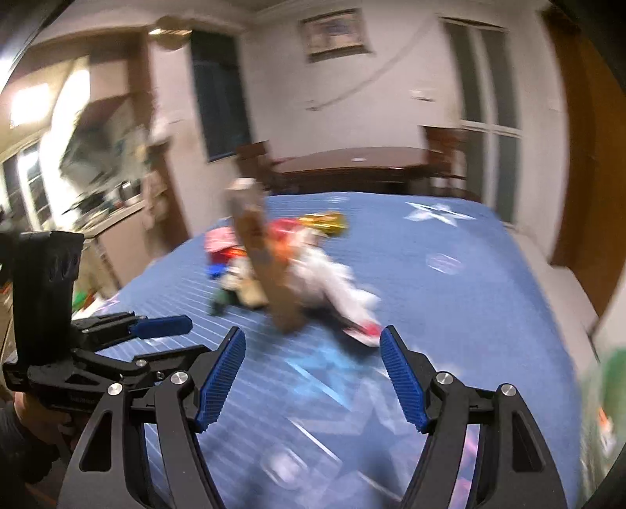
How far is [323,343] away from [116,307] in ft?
1.327

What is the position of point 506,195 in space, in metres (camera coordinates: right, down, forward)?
(1.903, -0.693, 1.709)

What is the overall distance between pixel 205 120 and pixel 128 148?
664 mm

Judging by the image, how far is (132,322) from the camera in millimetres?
168

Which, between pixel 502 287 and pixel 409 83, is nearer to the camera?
pixel 502 287

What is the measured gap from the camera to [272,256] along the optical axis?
0.217 meters

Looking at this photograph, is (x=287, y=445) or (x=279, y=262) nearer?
(x=287, y=445)

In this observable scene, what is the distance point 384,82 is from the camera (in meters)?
1.593

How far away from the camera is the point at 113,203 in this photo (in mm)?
1390

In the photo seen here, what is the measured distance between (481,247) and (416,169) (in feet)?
2.702

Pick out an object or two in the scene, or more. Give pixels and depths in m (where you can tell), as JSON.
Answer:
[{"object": "dark wooden table", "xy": [352, 165], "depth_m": 1.132}, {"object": "kitchen counter", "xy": [106, 212]}]

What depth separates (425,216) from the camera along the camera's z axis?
0.474 meters

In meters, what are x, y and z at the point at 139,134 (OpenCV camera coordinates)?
(-1.167, -0.882, 1.114)

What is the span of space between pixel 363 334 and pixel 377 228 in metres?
0.299

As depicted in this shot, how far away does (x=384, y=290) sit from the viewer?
0.958 feet

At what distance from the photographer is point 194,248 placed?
1.706ft

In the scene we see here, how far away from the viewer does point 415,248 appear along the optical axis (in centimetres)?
37.1
